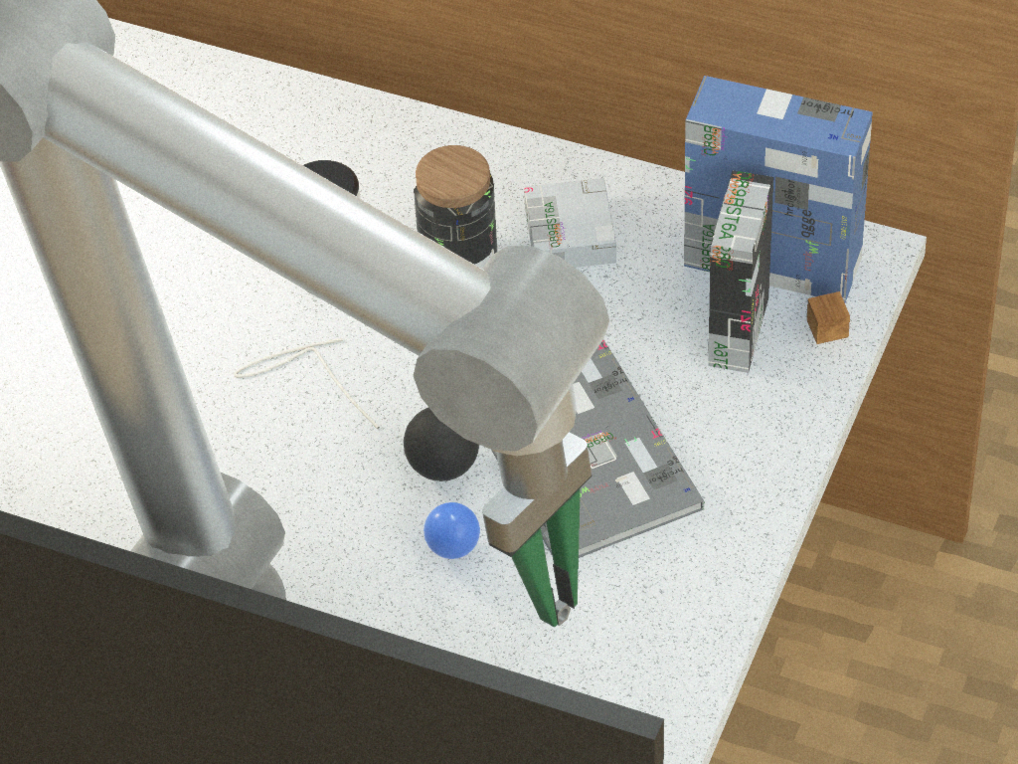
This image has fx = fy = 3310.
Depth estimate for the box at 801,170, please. Approximately 2.90 meters.
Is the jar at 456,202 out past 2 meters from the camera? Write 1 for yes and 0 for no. 1
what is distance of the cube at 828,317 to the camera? Roughly 2.96 meters.
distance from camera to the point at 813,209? About 2.93 meters from the camera.
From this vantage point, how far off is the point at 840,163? I'd say 2.87 meters.
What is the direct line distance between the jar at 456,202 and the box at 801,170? The distance is about 0.31 meters.
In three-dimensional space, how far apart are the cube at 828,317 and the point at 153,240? Somewhere around 0.64 meters.
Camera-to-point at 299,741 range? It's roughly 2.65 meters from the lens.
